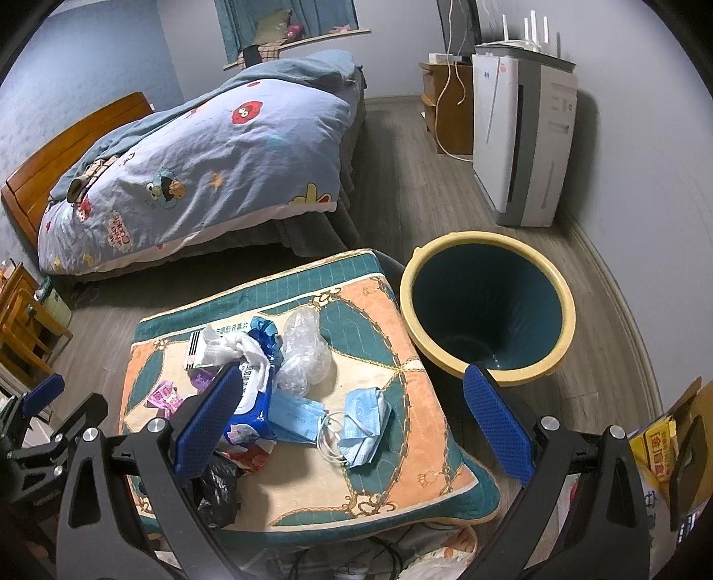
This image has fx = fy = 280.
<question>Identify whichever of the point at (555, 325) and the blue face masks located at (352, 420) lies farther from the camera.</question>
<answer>point at (555, 325)</answer>
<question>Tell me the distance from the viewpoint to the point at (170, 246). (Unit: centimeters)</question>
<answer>65.1</answer>
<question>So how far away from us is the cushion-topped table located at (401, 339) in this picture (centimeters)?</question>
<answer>34.7</answer>
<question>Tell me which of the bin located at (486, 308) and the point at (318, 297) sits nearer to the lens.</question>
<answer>point at (318, 297)</answer>
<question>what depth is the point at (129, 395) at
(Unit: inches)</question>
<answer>13.6</answer>
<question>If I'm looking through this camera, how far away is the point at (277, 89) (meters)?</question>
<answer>0.485</answer>
